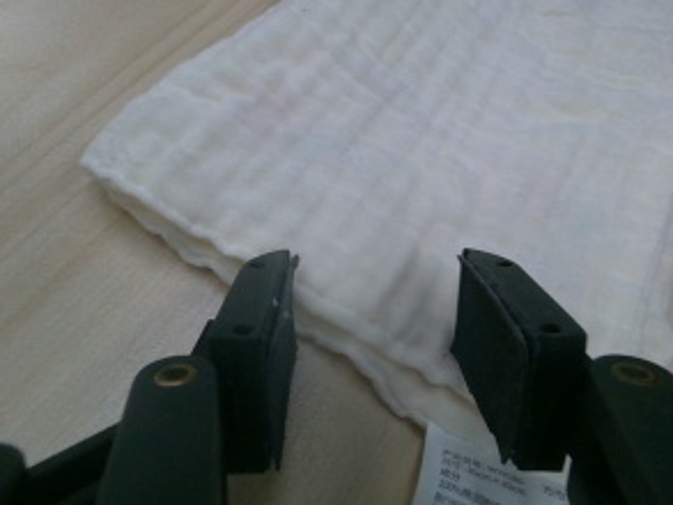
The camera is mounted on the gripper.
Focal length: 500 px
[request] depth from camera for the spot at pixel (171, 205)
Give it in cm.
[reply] 10.0 cm.
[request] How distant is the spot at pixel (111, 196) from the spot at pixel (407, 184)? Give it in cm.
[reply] 7.1 cm.
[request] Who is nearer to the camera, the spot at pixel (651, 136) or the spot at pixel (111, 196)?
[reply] The spot at pixel (111, 196).
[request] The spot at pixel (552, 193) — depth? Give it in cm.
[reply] 14.6 cm.
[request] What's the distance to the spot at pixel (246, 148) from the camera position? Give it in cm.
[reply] 11.7 cm.
